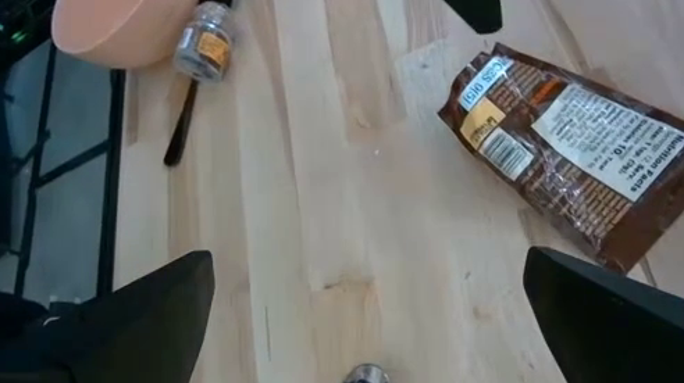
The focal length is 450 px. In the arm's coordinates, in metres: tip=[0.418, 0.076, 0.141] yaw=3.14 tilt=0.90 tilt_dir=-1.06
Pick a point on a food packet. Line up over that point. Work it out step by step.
Food packet: at (609, 164)
Where the gripper would land: (511, 329)
Gap right in the picture ~ 0.058 m
Gap up in the picture ~ 0.075 m
Picture right, in the arm's axes = (cos(yaw), sin(yaw)) = (cos(3.14), sin(3.14)) = (-1.000, 0.002)
Picture up, in the arm's axes = (-sin(yaw), cos(yaw)) = (-0.002, -1.000)
Move = gap right * picture right + gap up * picture up = 0.058 * (-1.000, 0.002) + 0.075 * (-0.002, -1.000) = (-0.058, -0.075) m
Goal = tip + move = (0.418, 0.076) + (-0.058, -0.075) = (0.360, 0.001) m
Length of the move = sqrt((-0.058)**2 + (-0.075)**2) = 0.095 m
Lined up already (within 0.02 m)? 0.095 >= 0.02, so no
